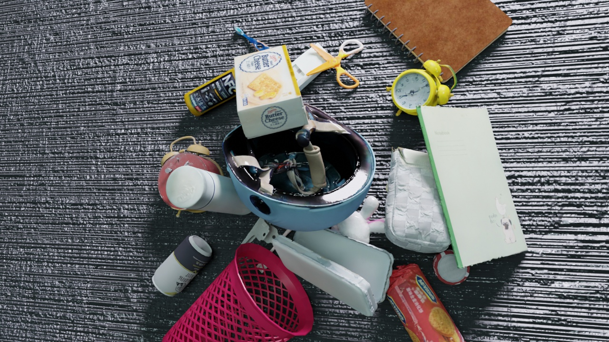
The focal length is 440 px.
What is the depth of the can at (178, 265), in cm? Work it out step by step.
Endpoints: (205, 240), (159, 291)
Actual span ≈ 13.4 cm
Span in the image = sqrt((205 - 159)^2 + (291 - 240)^2) = 69 px
Distance from the camera = focal length * actual span / span in the image = 440 * 13.4 / 69 = 85.4 cm
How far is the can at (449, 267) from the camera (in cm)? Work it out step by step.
Endpoints: (435, 255), (464, 281)
Actual span ≈ 6.3 cm
Span in the image = sqrt((464 - 435)^2 + (281 - 255)^2) = 39 px
Distance from the camera = focal length * actual span / span in the image = 440 * 6.3 / 39 = 71.1 cm
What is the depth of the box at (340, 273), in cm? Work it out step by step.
Endpoints: (276, 237), (383, 300)
Actual span ≈ 21.5 cm
Span in the image = sqrt((383 - 276)^2 + (300 - 237)^2) = 124 px
Distance from the camera = focal length * actual span / span in the image = 440 * 21.5 / 124 = 76.3 cm
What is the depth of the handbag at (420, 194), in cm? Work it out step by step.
Endpoints: (417, 150), (417, 251)
Actual span ≈ 16.7 cm
Span in the image = 251 - 150 = 101 px
Distance from the camera = focal length * actual span / span in the image = 440 * 16.7 / 101 = 72.8 cm
